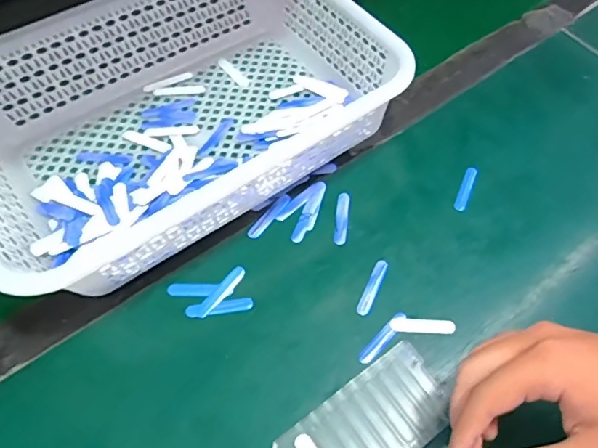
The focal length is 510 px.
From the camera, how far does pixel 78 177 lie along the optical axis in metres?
0.512

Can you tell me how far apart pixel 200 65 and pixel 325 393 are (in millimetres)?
378

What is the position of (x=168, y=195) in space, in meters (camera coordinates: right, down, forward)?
(-0.109, -0.025, 0.477)

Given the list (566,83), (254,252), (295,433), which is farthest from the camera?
(566,83)

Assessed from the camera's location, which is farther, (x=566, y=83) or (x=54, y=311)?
(x=566, y=83)

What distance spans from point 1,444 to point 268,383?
0.177 meters

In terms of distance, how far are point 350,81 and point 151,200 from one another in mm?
225

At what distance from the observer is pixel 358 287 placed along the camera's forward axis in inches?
16.71

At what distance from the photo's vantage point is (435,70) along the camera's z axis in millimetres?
546

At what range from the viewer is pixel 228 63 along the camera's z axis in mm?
579

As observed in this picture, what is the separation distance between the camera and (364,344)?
0.398 metres

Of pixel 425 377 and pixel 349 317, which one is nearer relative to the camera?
pixel 425 377

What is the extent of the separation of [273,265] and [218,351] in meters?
0.081

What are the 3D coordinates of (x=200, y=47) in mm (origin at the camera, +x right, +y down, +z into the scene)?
(-101, -193, 588)

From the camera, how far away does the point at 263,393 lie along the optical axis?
38.9 cm

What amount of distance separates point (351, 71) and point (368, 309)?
9.85 inches

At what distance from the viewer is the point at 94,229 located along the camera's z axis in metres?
0.461

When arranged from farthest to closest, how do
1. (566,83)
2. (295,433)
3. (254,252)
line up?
(566,83)
(254,252)
(295,433)

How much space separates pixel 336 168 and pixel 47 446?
30.4cm

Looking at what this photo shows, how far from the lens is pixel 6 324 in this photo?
1.435 feet

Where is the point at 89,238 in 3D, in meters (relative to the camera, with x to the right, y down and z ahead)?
(-0.164, 0.012, 0.454)

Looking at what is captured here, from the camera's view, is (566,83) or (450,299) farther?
(566,83)

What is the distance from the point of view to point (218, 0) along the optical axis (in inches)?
22.25
